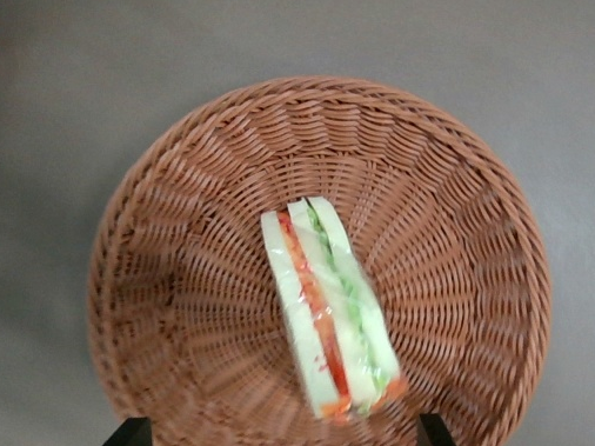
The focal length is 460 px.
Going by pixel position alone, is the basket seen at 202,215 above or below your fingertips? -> Above
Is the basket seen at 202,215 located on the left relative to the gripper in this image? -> Yes
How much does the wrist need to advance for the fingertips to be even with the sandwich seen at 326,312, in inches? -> 3.1 inches
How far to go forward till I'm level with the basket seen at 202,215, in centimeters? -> 16.5 centimeters
